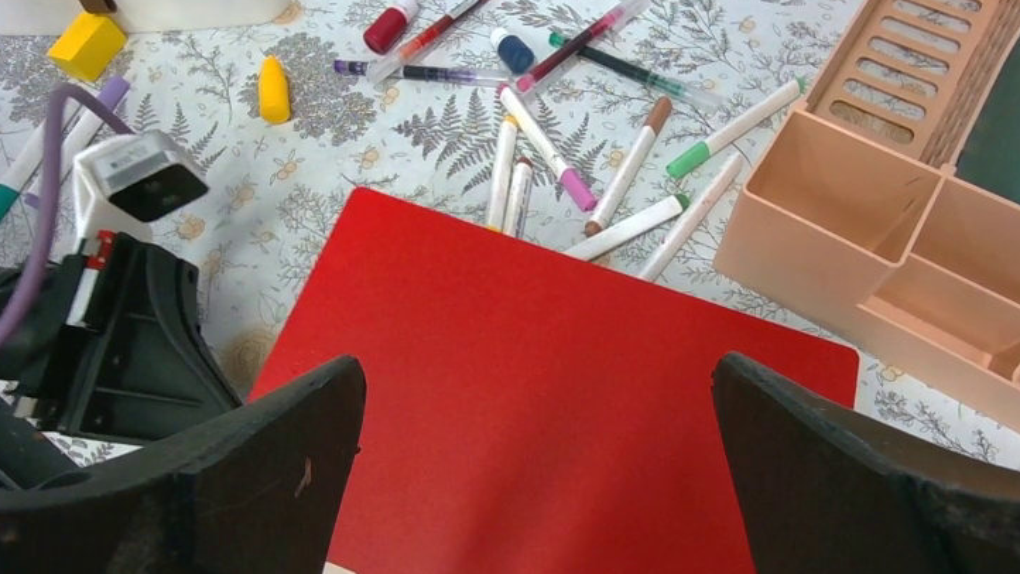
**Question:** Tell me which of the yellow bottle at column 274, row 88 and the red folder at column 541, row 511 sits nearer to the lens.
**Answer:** Should be the red folder.

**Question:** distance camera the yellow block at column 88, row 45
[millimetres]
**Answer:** Estimated at 485mm.

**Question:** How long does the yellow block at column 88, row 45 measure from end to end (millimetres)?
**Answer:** It's about 56mm long.

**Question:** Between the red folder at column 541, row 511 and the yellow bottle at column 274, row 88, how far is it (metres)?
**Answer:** Roughly 0.368m.

